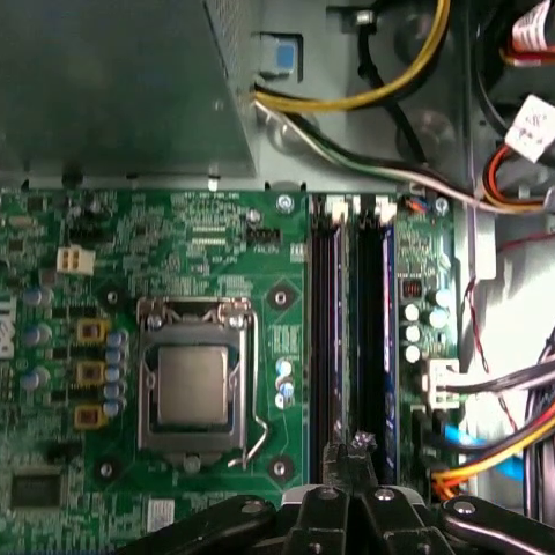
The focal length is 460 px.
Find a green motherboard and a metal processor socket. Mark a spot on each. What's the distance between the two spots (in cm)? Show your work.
Green motherboard: at (228, 254), depth ≈ 20.9 cm
Metal processor socket: at (195, 386), depth ≈ 19.8 cm
Difference in the image plane ≈ 5.9 cm
Depth difference = 20.9 − 19.8 = 1.1 cm
Straight-line distance = √(difference in the image plane² + depth difference²) = √(5.9² + 1.1²) = 6.0 cm
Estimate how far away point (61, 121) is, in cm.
15.9
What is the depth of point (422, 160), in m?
0.223
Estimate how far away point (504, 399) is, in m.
0.201
